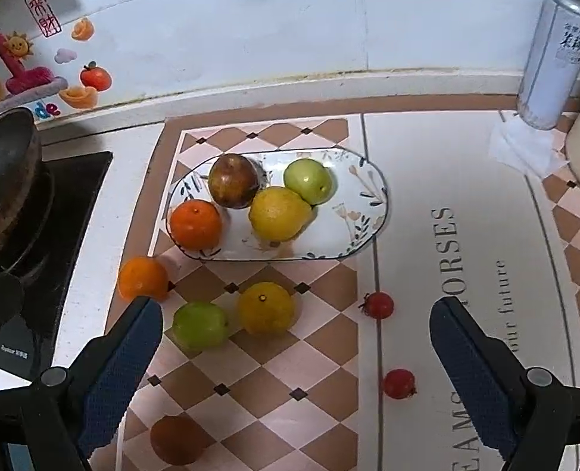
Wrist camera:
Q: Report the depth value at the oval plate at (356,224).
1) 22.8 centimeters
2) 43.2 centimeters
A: 2)
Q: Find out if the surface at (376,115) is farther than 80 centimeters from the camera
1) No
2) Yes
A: 1)
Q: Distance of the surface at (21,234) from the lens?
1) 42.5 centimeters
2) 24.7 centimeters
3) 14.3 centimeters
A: 1)
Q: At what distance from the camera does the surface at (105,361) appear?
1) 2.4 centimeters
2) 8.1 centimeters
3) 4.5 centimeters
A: 2)
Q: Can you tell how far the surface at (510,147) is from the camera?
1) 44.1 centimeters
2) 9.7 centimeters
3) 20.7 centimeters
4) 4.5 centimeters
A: 1)
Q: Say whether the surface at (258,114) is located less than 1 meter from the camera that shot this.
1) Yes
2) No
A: 1)
